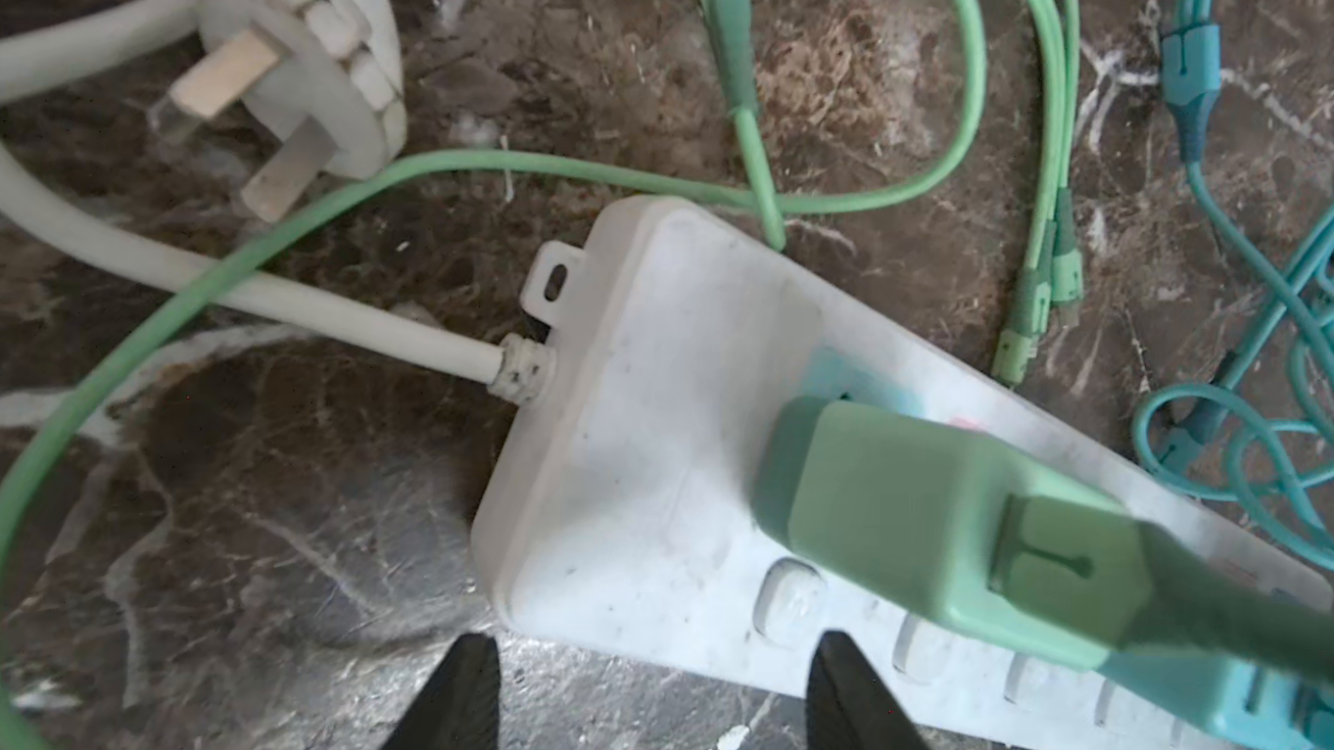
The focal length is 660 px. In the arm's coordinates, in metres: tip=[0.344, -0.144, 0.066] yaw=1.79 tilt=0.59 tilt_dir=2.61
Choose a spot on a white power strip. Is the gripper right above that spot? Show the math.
White power strip: pixel (624, 552)
Where the gripper would land: (596, 592)
Gap right in the picture ~ 0.005 m
Gap up in the picture ~ 0.005 m
Picture right, in the arm's axes = (cos(yaw), sin(yaw)) = (cos(1.79), sin(1.79)) = (-0.217, 0.976)
Picture up, in the arm's axes = (-sin(yaw), cos(yaw)) = (-0.976, -0.217)
Move = gap right * picture right + gap up * picture up = 0.005 * (-0.217, 0.976) + 0.005 * (-0.976, -0.217) = (-0.006, 0.004) m
New position = tip + move = (0.344, -0.144) + (-0.006, 0.004) = (0.338, -0.140) m
Distance to move = sqrt((-0.006)**2 + 0.004**2) = 0.007 m
Lined up (within 0.02 m)? 0.007 < 0.02, so yes
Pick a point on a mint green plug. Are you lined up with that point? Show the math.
Mint green plug: pixel (885, 491)
Where the gripper would land: (596, 592)
Gap right in the picture ~ 0.040 m
Gap up in the picture ~ 0.020 m
Picture right, in the arm's axes = (cos(yaw), sin(yaw)) = (cos(1.79), sin(1.79)) = (-0.217, 0.976)
Picture up, in the arm's axes = (-sin(yaw), cos(yaw)) = (-0.976, -0.217)
Move = gap right * picture right + gap up * picture up = 0.040 * (-0.217, 0.976) + 0.020 * (-0.976, -0.217) = (-0.028, 0.035) m
New position = tip + move = (0.344, -0.144) + (-0.028, 0.035) = (0.316, -0.109) m
Distance to move = sqrt((-0.028)**2 + 0.035**2) = 0.045 m
Lined up (within 0.02 m)? 0.045 >= 0.02, so no
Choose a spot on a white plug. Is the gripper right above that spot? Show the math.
White plug: pixel (298, 25)
Where the gripper would land: (596, 592)
Gap right in the picture ~ -0.044 m
Gap up in the picture ~ 0.087 m
Picture right, in the arm's axes = (cos(yaw), sin(yaw)) = (cos(1.79), sin(1.79)) = (-0.217, 0.976)
Picture up, in the arm's axes = (-sin(yaw), cos(yaw)) = (-0.976, -0.217)
Move = gap right * picture right + gap up * picture up = -0.044 * (-0.217, 0.976) + 0.087 * (-0.976, -0.217) = (-0.075, -0.062) m
New position = tip + move = (0.344, -0.144) + (-0.075, -0.062) = (0.269, -0.206) m
Distance to move = sqrt((-0.075)**2 + (-0.062)**2) = 0.097 m
Lined up (within 0.02 m)? 0.097 >= 0.02, so no
